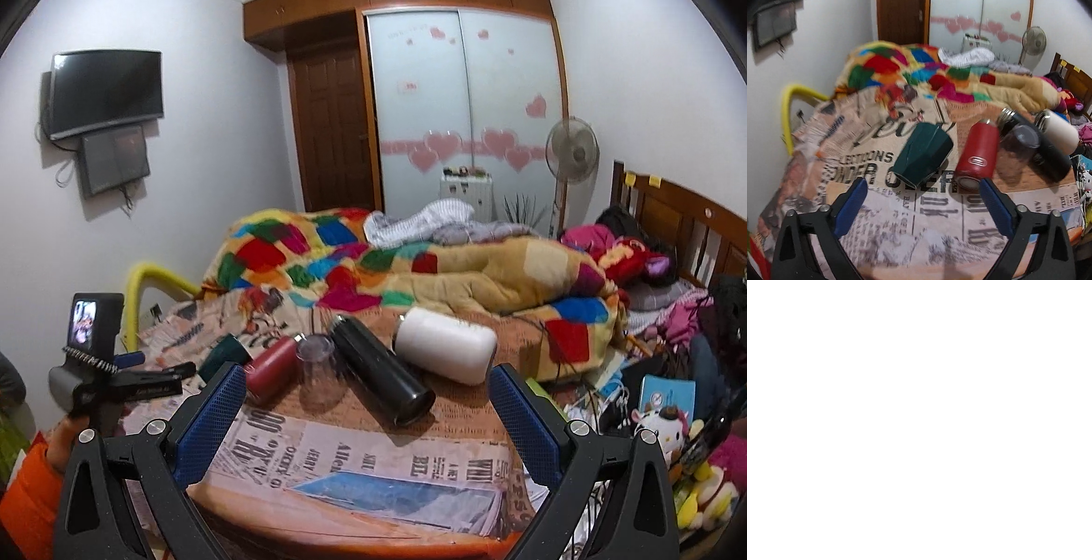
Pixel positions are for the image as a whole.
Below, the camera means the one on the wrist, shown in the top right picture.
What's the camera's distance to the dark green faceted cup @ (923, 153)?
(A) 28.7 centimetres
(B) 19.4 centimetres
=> B
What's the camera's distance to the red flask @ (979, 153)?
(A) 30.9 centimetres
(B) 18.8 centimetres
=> B
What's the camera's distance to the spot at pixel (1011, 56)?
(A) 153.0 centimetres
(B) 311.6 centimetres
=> A
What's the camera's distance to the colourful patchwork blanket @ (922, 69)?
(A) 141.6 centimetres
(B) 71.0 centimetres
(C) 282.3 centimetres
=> B
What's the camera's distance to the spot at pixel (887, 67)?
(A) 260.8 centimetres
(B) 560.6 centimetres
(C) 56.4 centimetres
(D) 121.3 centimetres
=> C
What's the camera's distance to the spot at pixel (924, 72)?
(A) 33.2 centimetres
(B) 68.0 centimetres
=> B
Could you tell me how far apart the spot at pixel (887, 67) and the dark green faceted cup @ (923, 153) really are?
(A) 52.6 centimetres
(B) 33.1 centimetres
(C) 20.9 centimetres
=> A
